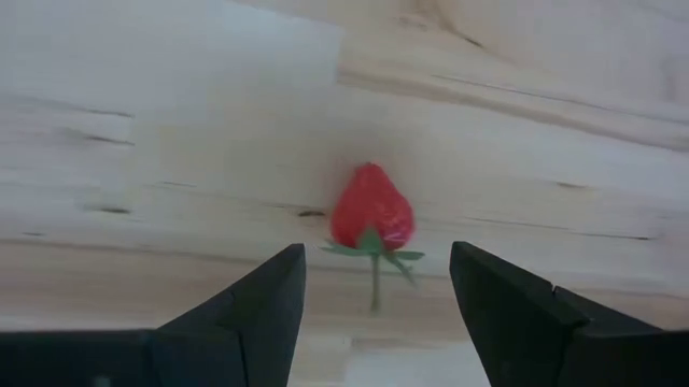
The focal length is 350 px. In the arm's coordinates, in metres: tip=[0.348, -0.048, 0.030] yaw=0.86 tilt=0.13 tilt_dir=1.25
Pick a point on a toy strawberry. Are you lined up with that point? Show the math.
Toy strawberry: at (370, 210)
Where the gripper would land: (373, 240)
Error right in the picture ≈ -0.001 m
Error up in the picture ≈ 0.009 m
Picture right, in the arm's axes = (cos(yaw), sin(yaw)) = (cos(0.86), sin(0.86)) = (0.652, 0.758)
Picture up, in the arm's axes = (-sin(yaw), cos(yaw)) = (-0.758, 0.652)
Move = error right × picture right + error up × picture up = -0.001 × (0.652, 0.758) + 0.009 × (-0.758, 0.652) = (-0.007, 0.005) m
Goal = tip + move = (0.348, -0.048) + (-0.007, 0.005) = (0.341, -0.043) m
Distance to move = √((-0.007)² + 0.005²) = 0.009 m
Lined up (within 0.02 m)? 0.009 < 0.02, so yes
